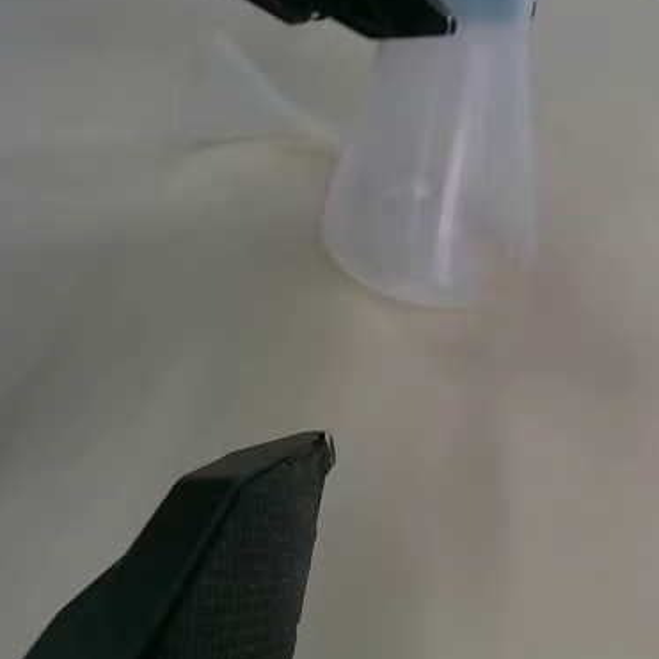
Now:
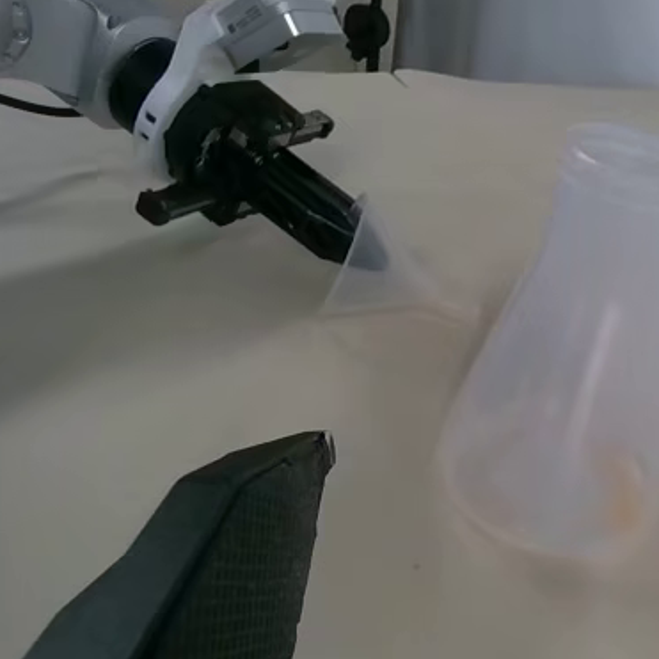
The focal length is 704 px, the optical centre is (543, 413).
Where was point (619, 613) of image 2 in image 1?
[538, 469]
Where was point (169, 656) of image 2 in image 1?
on the gripper
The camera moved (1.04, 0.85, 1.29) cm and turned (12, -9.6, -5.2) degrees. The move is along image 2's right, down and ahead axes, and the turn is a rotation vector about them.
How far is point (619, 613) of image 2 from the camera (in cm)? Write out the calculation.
Same point in image 1: (538, 469)
Lens distortion: small
Corrected for the turn = (538, 469) rotated by (-12, 9.6, 5.2) degrees = (647, 629)
Shift in x = 647 - 619 = 28 px
Pixels from centre = 647 - 543 = 104 px
Depth = (focal length · move right - pixels from centre · move ahead) / shift = (704 · 1.04 - 104 · 1.29) / 28 = (732.16 - 134.16) / 28 = 598 / 28 = 21.4 cm
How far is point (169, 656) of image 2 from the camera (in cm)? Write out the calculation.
Same point in image 1: it moves with the camera, so can't triangulate
Depth ≈ 5.8 cm
